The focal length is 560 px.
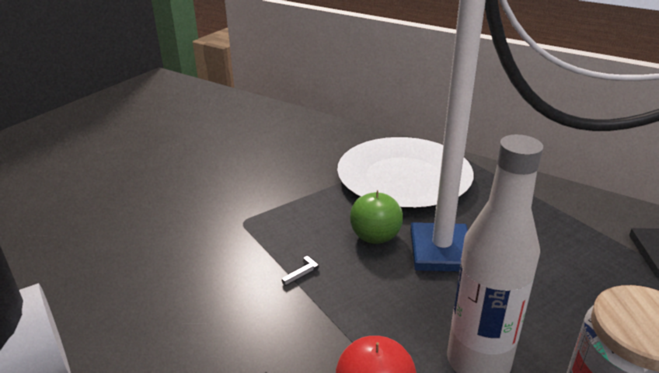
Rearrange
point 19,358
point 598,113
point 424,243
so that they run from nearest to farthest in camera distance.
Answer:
point 19,358 → point 424,243 → point 598,113

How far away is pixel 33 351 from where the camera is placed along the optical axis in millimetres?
297

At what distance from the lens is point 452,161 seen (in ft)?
1.922

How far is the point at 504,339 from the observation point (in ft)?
1.562

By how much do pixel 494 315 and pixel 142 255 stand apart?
1.364 feet

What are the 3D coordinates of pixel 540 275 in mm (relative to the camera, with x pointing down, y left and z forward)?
(100, -238, 628)

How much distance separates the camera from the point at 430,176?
0.800 m

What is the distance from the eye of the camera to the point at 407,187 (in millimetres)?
777

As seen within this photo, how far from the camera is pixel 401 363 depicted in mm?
455

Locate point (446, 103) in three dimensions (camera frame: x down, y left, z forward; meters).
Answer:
(-0.167, -0.236, 1.126)

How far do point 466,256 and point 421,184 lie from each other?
0.333 meters

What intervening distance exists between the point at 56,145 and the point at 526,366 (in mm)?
769

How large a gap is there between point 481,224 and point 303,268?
9.82 inches

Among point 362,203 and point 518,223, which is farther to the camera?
point 362,203

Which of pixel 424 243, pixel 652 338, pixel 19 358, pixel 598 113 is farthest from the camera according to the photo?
pixel 598 113

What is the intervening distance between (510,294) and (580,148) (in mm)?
668

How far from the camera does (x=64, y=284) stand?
624mm

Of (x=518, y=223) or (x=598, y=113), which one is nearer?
(x=518, y=223)

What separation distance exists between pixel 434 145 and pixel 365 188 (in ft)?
0.519

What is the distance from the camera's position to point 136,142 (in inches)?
35.74

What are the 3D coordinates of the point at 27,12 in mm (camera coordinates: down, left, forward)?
(-290, 504, 929)

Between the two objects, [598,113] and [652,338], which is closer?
[652,338]

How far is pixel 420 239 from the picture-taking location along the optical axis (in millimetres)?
661
